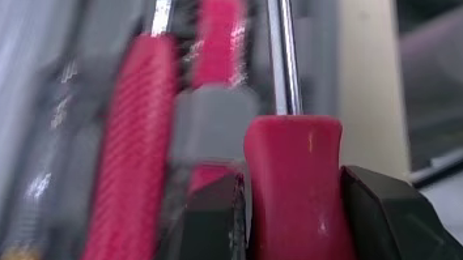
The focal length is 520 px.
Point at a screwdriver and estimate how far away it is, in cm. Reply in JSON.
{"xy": [120, 246], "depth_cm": 15.2}
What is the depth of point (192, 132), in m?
0.17
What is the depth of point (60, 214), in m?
0.16
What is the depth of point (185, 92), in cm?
18.2
